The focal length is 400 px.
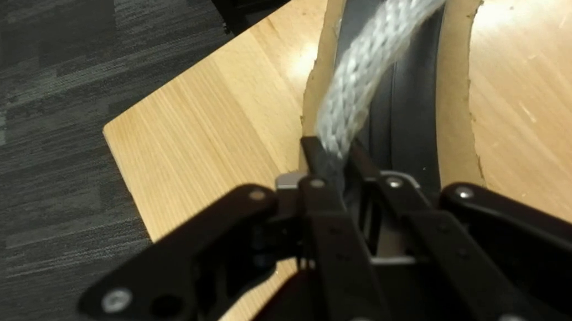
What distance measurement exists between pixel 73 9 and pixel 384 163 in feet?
5.650

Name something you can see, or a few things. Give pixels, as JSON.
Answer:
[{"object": "rope", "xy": [376, 51]}]

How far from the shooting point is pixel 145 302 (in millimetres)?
82

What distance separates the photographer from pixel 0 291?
1.392 meters

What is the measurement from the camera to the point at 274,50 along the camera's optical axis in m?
0.353

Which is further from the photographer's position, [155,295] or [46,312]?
[46,312]

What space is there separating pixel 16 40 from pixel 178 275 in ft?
6.389

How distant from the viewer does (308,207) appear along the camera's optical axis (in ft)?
0.373

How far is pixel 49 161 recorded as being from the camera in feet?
4.778

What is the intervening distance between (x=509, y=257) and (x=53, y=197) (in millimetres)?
1583

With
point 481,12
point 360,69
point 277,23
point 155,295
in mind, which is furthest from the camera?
point 277,23

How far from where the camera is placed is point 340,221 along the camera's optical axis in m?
0.104

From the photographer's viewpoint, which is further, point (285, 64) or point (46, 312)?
point (46, 312)

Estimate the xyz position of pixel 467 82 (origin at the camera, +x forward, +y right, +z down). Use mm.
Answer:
(264, 117, -51)

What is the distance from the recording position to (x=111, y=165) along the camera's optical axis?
138.9 centimetres

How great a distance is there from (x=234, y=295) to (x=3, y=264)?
166.8 cm

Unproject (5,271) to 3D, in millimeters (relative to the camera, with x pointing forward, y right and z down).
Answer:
(1405, -996, 395)

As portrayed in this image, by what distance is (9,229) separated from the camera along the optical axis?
143.9 centimetres
